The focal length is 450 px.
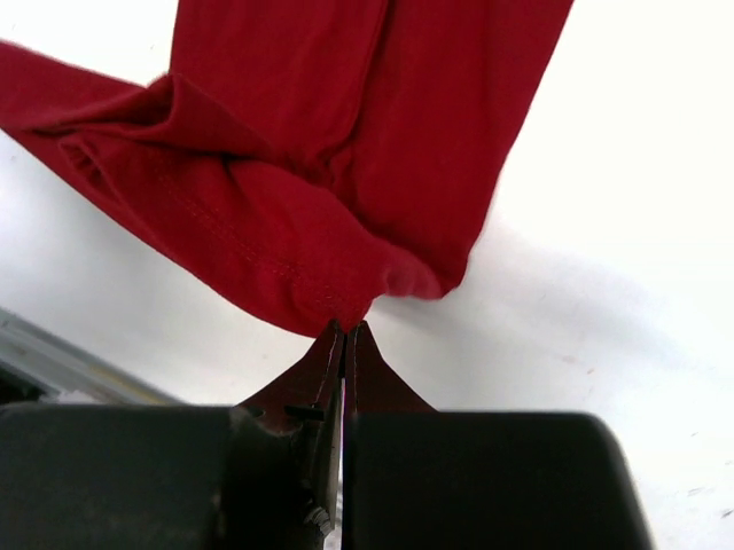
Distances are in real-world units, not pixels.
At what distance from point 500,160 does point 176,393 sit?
29.4 centimetres

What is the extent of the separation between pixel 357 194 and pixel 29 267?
294mm

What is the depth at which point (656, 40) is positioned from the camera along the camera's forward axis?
215mm

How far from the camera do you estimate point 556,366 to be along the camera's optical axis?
26.7 centimetres

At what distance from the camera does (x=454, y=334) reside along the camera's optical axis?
27.9 cm

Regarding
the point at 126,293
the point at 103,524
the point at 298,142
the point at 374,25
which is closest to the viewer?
the point at 103,524

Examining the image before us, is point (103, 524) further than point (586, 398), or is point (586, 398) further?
point (586, 398)

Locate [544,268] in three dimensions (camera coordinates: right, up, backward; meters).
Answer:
(0.101, 0.008, -0.256)

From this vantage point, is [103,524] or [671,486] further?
[671,486]

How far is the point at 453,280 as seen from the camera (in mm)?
264

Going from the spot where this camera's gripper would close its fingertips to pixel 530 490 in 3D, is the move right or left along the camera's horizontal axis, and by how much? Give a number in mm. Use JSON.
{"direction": "right", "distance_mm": 17}

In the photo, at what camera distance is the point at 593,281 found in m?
0.250

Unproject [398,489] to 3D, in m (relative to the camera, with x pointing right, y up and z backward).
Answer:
(0.002, -0.014, -0.030)

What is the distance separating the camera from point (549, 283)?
0.842 feet

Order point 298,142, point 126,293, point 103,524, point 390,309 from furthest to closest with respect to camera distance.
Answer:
1. point 126,293
2. point 390,309
3. point 298,142
4. point 103,524

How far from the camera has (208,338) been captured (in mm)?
332

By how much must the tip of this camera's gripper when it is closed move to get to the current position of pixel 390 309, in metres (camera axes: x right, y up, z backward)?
(0.021, -0.001, -0.138)

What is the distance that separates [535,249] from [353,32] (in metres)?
0.156

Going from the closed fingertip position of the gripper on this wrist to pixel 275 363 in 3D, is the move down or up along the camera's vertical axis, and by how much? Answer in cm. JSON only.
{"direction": "down", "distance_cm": 4.2}

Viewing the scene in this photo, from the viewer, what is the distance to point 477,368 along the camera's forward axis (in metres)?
0.281

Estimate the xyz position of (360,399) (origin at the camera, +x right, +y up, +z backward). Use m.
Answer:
(-0.001, -0.022, -0.082)

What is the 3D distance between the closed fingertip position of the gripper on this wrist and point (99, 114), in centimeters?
11.4

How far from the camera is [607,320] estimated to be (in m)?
0.253

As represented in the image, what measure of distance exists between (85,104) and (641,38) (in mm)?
248

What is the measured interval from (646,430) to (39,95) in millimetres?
342

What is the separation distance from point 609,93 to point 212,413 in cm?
25.8

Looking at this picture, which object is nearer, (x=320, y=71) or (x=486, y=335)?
(x=320, y=71)
